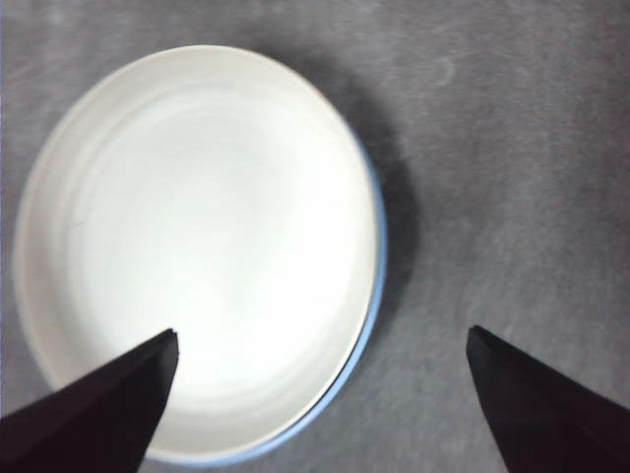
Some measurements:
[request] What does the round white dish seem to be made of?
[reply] It looks like smooth, glossy ceramic or plastic, though the photo doesn't settle which.
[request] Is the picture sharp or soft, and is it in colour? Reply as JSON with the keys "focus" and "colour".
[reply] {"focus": "soft", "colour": true}
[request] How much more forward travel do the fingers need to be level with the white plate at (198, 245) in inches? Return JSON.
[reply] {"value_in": 5.1}
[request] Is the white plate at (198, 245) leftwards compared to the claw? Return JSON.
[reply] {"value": true}
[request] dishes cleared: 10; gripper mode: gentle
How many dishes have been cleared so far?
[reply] 10 dishes
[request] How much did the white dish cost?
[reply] I can't tell what the dish cost from a photo.
